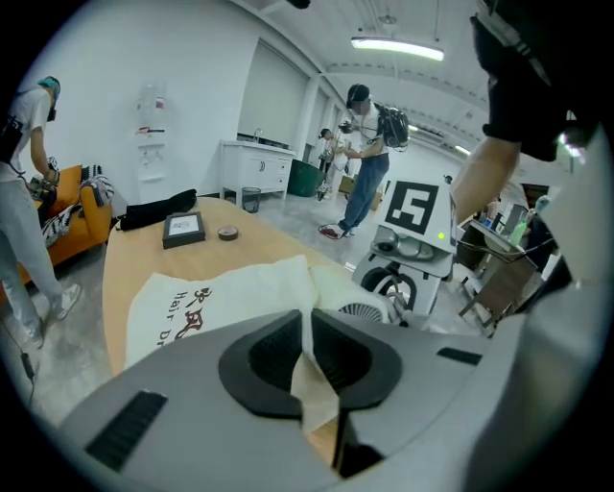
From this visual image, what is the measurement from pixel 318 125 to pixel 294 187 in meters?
2.026

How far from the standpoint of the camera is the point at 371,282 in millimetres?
202

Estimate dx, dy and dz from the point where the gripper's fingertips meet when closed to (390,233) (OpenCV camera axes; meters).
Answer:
(0.100, -0.063, 0.057)

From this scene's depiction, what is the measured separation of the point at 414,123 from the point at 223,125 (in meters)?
4.865

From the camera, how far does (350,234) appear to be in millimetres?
1688

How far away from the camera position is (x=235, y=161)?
143.3 centimetres

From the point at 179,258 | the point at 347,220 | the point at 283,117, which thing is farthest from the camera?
the point at 283,117

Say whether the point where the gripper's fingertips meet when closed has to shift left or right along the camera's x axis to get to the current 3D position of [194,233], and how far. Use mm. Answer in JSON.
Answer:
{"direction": "left", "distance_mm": 298}

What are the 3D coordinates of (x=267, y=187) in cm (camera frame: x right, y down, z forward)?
(-52.6, -73.9, 191.8)

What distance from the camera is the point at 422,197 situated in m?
0.129

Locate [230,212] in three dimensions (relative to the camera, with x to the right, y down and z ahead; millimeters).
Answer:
(-291, -110, 526)

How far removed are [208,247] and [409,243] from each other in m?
0.417

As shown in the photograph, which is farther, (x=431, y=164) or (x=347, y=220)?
(x=431, y=164)

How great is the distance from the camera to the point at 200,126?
113.6cm

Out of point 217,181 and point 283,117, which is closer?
point 217,181

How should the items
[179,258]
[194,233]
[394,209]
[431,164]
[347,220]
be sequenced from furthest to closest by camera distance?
[431,164] → [347,220] → [194,233] → [179,258] → [394,209]

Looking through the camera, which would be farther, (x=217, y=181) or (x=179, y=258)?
(x=217, y=181)

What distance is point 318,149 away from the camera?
342.1 cm

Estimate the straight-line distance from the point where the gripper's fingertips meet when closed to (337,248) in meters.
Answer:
1.280

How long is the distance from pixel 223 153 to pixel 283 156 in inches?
32.06

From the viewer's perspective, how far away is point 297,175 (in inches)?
97.77

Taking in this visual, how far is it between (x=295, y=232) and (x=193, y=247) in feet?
3.804

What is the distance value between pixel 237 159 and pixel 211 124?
0.584m

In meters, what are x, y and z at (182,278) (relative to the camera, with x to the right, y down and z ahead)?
(-0.250, 0.076, 0.240)

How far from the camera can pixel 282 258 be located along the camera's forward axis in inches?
14.35

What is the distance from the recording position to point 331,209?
2.396 metres
